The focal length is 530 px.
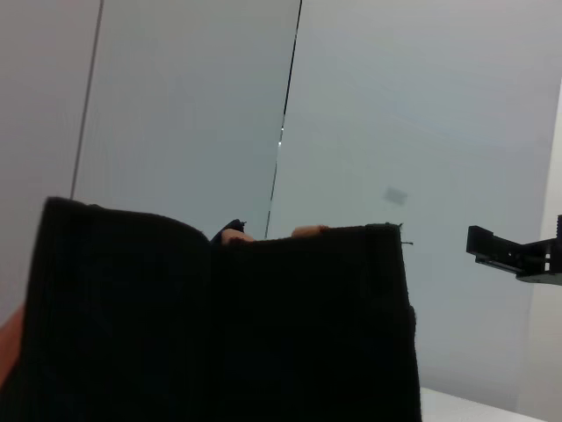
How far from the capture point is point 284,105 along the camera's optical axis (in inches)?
34.22

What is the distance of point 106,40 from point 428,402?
575 mm

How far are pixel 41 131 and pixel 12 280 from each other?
0.130 m

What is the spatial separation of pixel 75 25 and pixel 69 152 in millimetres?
112

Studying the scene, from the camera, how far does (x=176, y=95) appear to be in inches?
24.23

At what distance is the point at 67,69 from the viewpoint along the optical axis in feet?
1.575

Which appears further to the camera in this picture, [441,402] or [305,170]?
[305,170]

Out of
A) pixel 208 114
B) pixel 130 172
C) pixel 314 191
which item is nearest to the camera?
pixel 130 172

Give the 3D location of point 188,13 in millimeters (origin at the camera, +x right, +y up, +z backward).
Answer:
(-99, 227, -613)

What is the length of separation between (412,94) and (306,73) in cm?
17.2

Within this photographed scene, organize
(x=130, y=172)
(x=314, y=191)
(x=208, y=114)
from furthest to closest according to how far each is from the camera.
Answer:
(x=314, y=191), (x=208, y=114), (x=130, y=172)

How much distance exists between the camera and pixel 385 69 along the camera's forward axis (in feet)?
2.726

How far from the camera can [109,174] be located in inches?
21.32

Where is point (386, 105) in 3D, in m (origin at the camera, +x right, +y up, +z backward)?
(0.172, 0.167, -0.826)

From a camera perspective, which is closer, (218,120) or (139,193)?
(139,193)

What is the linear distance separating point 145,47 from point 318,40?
1.250ft

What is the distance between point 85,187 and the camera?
0.517 meters

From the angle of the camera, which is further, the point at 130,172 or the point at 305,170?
the point at 305,170

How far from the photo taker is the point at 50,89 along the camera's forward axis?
468mm

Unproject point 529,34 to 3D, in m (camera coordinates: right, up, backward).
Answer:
(0.364, 0.256, -0.775)

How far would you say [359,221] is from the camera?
0.828 m

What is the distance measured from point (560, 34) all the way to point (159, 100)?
57.3cm

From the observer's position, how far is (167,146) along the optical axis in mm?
614
